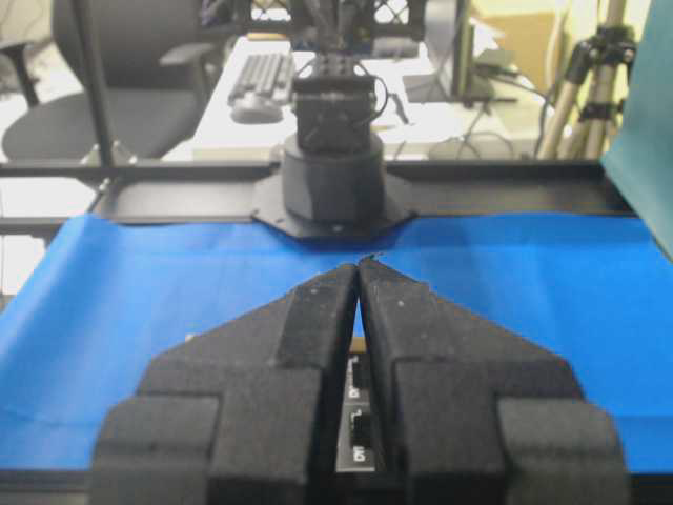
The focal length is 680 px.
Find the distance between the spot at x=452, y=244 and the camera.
73.1 cm
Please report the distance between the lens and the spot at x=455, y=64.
137.3 cm
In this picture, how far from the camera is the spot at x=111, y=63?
200.2 cm
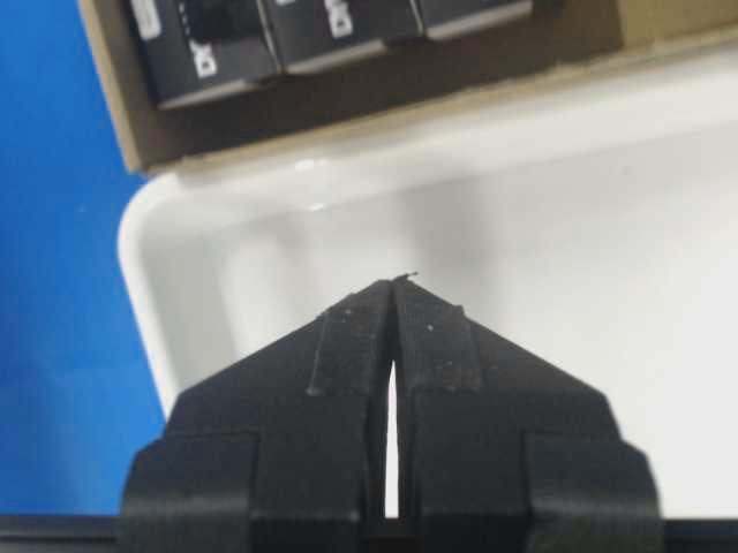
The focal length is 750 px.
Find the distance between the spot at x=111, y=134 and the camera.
32.5 cm
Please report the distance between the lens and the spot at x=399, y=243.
31.2 cm
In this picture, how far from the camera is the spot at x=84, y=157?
33.0 cm
